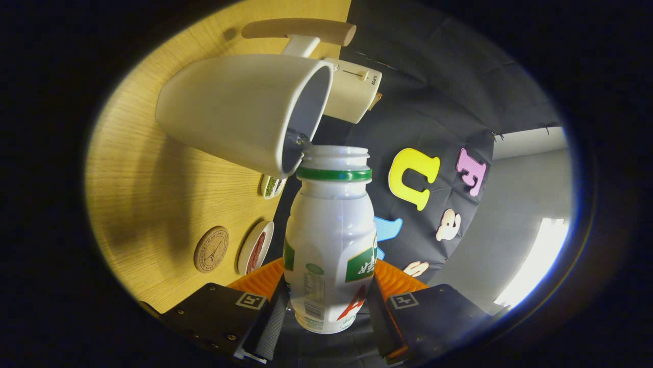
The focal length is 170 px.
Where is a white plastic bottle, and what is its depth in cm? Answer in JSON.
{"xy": [329, 240], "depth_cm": 7.6}
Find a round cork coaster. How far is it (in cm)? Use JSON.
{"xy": [211, 249], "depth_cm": 19.2}
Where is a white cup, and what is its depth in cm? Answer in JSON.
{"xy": [240, 110], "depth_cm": 6.0}
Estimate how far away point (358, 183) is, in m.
0.078
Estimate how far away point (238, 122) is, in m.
0.063
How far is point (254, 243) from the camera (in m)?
0.341
